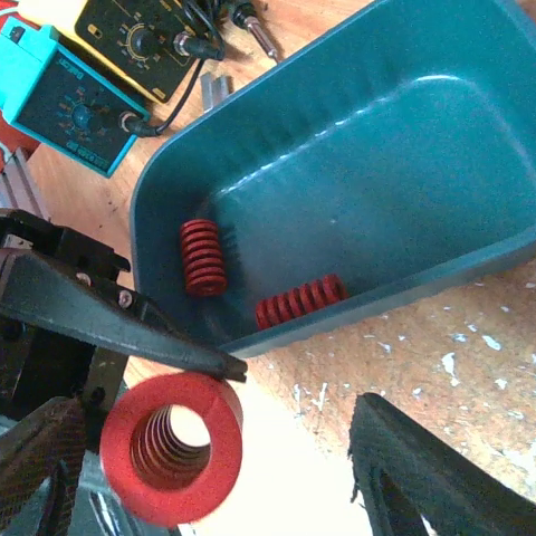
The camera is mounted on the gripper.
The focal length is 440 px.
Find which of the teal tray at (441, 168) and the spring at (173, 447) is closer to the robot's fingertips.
spring

